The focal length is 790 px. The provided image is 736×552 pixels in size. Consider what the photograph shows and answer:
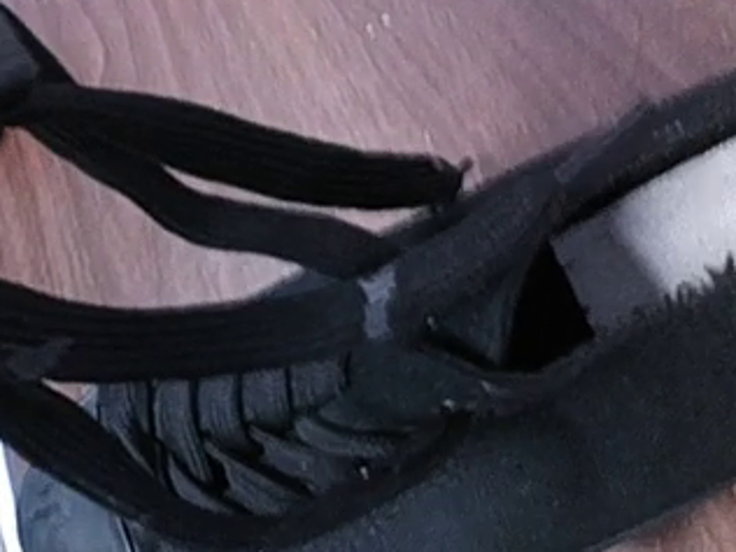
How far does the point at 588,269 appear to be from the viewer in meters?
0.154

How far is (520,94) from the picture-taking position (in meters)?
0.198

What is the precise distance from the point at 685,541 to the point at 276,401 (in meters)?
0.090

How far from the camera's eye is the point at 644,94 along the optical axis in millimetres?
181

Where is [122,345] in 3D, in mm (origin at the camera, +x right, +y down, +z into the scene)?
(-27, 7, 83)

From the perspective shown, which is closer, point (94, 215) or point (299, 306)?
point (299, 306)

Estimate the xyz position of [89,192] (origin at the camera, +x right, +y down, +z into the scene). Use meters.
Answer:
(-0.101, -0.032, 0.276)

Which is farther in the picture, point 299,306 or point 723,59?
point 723,59

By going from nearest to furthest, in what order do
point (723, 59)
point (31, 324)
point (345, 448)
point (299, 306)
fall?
1. point (31, 324)
2. point (299, 306)
3. point (345, 448)
4. point (723, 59)

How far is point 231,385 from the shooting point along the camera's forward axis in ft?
0.499

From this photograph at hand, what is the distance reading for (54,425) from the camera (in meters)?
0.084

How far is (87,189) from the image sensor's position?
0.906ft

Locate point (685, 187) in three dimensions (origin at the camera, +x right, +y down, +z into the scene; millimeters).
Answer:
(64, -18, 150)

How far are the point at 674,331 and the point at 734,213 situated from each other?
1.67 inches

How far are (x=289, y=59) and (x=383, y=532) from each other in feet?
0.507

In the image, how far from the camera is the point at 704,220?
14.7cm

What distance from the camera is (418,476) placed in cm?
12.8

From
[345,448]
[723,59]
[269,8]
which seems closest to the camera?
[345,448]

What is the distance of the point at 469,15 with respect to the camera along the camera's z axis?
212 mm

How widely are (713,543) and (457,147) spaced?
115 millimetres

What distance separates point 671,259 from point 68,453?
0.380ft

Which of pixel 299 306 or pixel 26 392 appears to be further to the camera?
pixel 299 306
